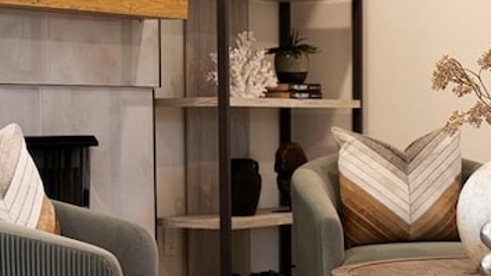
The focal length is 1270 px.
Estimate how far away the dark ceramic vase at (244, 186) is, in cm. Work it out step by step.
Edges: (246, 157), (246, 216)
True span ≈ 24.0 cm
Span in the image = 216 − 157 = 59 px
Depth = focal length × true span ÷ span in the image = 1270 × 24.0 ÷ 59 = 516.6 cm
